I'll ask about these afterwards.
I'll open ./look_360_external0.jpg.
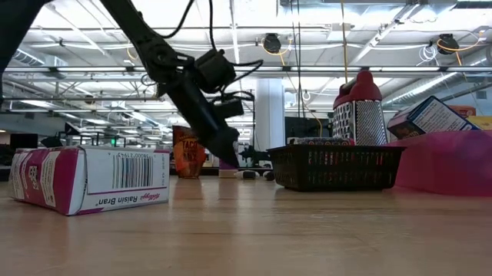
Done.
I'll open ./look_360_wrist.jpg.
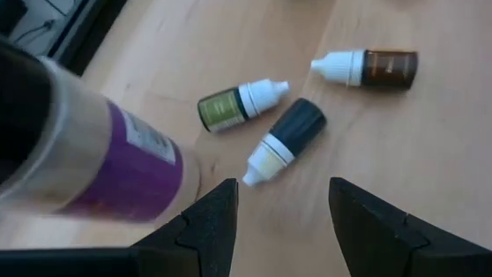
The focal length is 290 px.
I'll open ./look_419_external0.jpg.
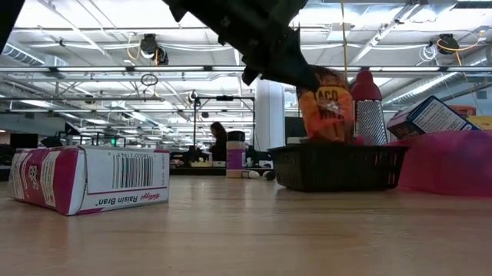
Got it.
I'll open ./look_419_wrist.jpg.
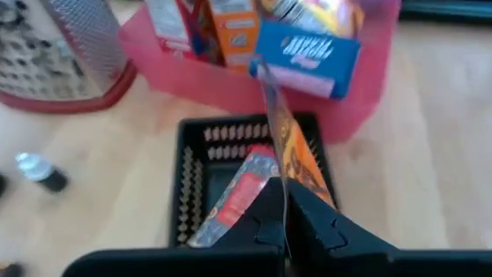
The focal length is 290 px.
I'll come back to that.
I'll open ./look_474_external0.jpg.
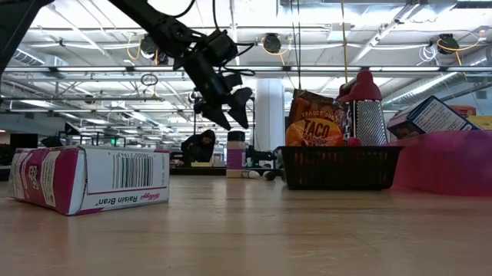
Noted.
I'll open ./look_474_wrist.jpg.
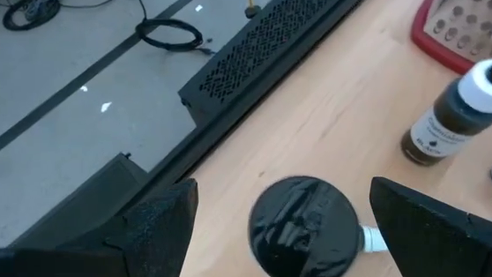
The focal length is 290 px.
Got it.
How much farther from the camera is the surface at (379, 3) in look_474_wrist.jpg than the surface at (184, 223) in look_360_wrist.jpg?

23.8 centimeters.

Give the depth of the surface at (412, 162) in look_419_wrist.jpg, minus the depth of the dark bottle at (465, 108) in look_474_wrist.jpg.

9.7 centimeters.

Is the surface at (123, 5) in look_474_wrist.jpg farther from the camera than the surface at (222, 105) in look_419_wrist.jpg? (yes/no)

Yes.

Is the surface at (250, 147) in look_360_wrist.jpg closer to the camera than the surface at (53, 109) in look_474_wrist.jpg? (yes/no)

Yes.

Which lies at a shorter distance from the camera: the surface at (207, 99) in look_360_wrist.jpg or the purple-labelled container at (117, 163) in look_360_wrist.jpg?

The purple-labelled container at (117, 163) in look_360_wrist.jpg.

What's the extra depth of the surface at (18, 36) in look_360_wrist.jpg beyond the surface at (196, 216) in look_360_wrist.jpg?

166.2 centimeters.

